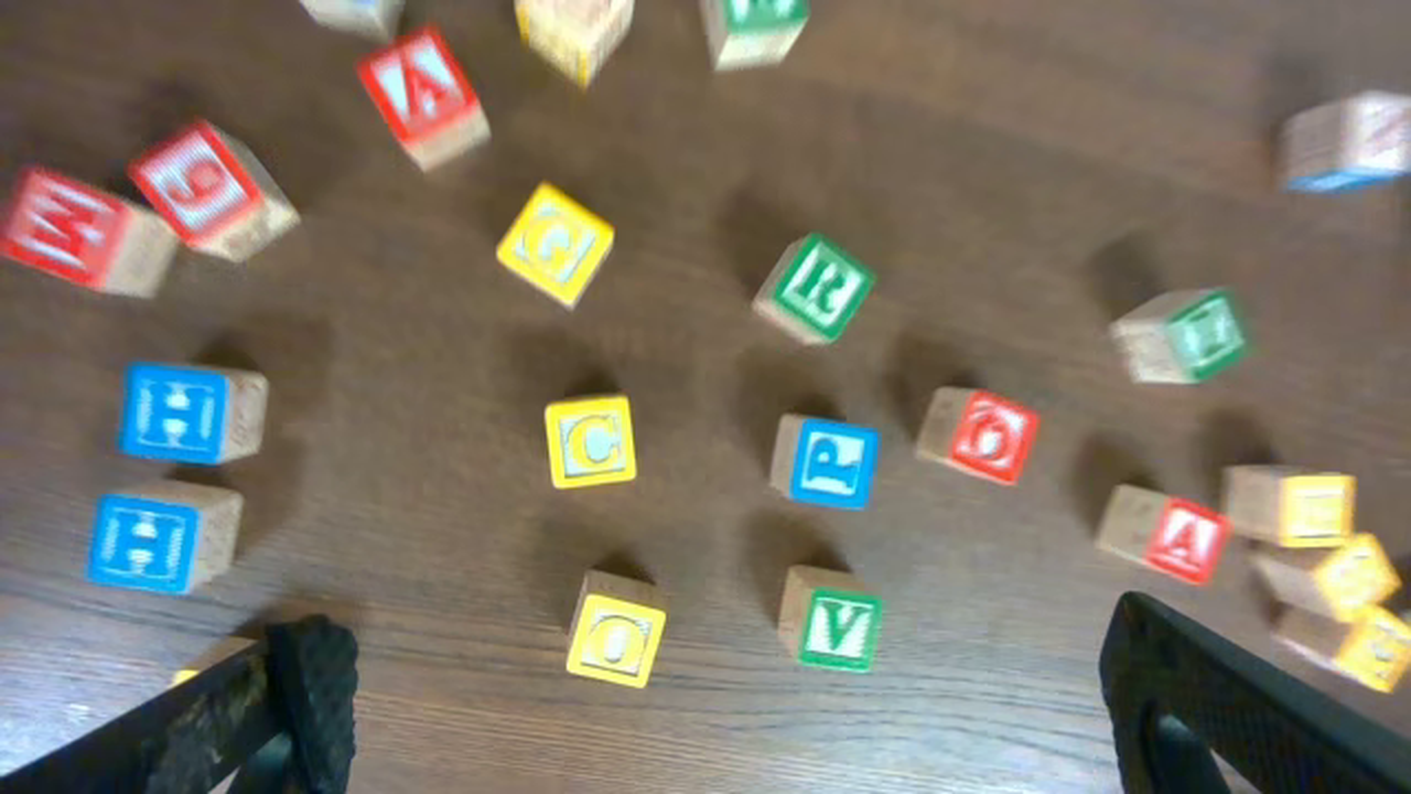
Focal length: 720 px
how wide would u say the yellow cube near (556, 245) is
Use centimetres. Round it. Edge to edge, the yellow cube near (556, 245) spans 3 centimetres.
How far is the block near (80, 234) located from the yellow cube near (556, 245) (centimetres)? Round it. The distance separating the block near (80, 234) and the yellow cube near (556, 245) is roughly 15 centimetres.
